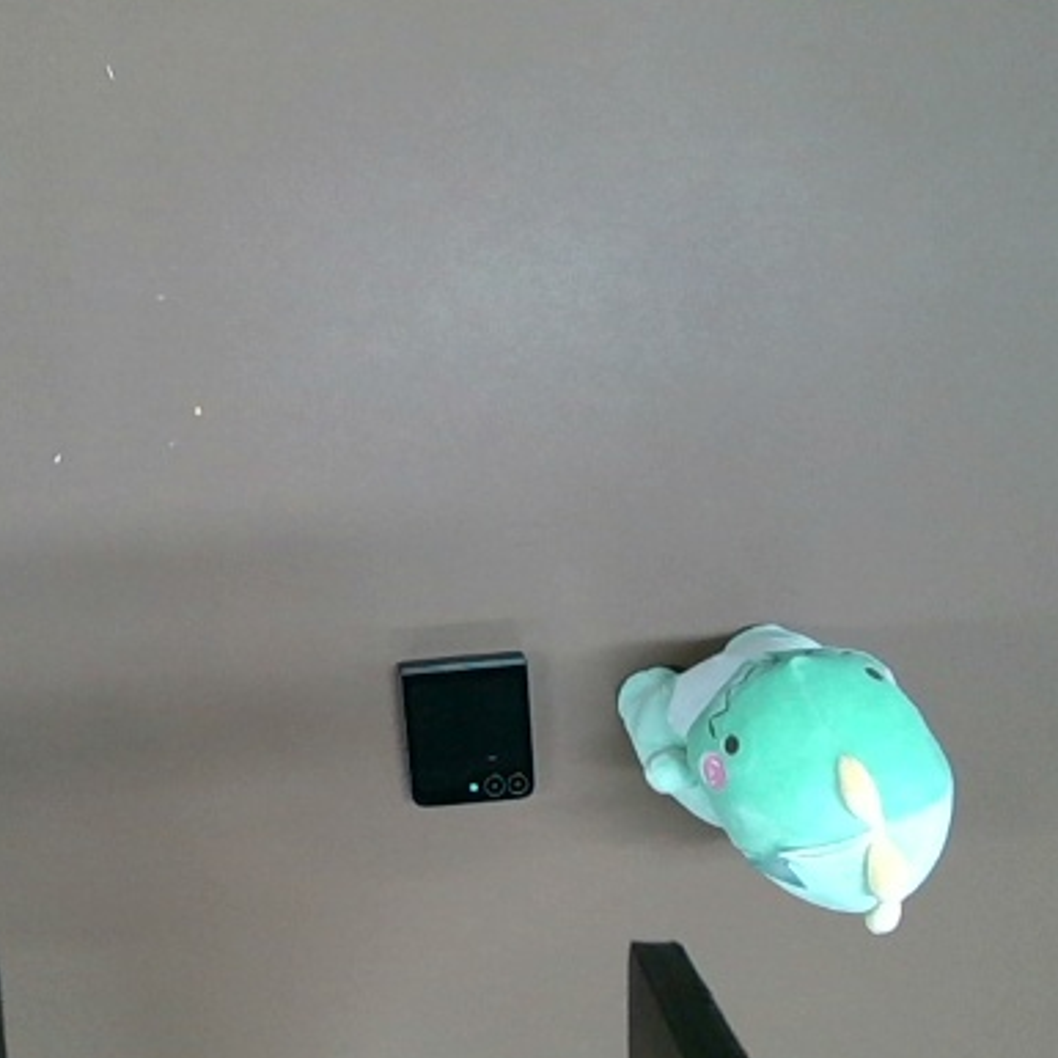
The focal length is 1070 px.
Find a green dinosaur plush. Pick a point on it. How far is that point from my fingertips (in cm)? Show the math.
Where the fingertips would meet: pixel (315, 965), depth ≈ 16.4 cm
Green dinosaur plush: pixel (792, 740), depth ≈ 43.2 cm
Forward = object depth - fingertip depth = 43.2 - 16.4 = 26.8 cm
Right of the fingertips ≈ 17.7 cm
Down from the fingertips ≈ 0.6 cm
Straight-line distance = √(forward² + right² + down²) = √(26.8² + 17.7² + 0.6²) = 32.1 cm
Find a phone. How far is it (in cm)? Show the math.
Location: (468, 704)
Opposite edges: (461, 659), (474, 801)
Apparent size = √((474 - 461)² + (801 - 659)²) = 143 px
True size ≈ 8.3 cm
Depth = focal length · true size / apparent size = 1070 · 8.3 / 143 = 62.1 cm
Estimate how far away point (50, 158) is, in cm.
55.3
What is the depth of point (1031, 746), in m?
0.608
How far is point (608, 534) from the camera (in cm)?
58.7
